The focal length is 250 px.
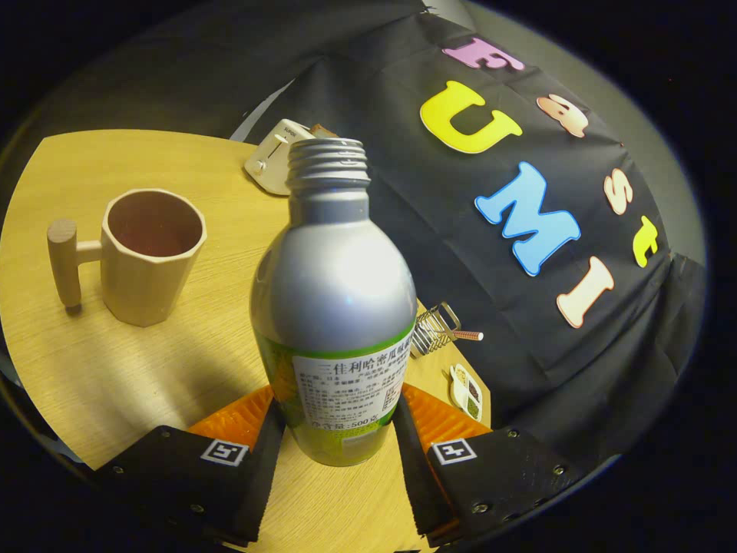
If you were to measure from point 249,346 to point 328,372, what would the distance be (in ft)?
0.699

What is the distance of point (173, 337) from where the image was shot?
0.611 feet

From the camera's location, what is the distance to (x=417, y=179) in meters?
0.730

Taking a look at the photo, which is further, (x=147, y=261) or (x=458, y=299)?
(x=458, y=299)

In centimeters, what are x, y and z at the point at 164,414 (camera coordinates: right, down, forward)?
(-17.2, 13.6, 12.9)

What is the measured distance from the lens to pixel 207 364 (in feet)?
0.643

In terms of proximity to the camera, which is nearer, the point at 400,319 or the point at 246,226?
the point at 400,319

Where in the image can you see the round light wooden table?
(97, 369)

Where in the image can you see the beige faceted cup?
(152, 253)

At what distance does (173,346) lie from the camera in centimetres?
18.0

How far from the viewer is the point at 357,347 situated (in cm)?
7.3

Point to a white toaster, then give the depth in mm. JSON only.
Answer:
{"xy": [273, 156], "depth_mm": 418}

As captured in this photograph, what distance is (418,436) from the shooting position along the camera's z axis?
3.22 inches

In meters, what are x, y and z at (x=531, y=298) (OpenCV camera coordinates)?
(0.531, 0.073, 0.688)

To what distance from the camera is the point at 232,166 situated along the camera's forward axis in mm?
467

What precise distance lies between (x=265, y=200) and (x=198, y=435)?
494 millimetres

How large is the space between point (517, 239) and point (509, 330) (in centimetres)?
33.5

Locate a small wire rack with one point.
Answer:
(435,329)

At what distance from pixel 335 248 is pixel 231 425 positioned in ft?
0.317

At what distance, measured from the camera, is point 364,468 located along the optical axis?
21.9cm

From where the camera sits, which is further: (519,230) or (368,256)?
(519,230)

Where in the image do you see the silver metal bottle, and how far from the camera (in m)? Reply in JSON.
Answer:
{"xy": [333, 292], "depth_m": 0.070}

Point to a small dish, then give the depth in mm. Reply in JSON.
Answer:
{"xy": [464, 390], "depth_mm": 467}
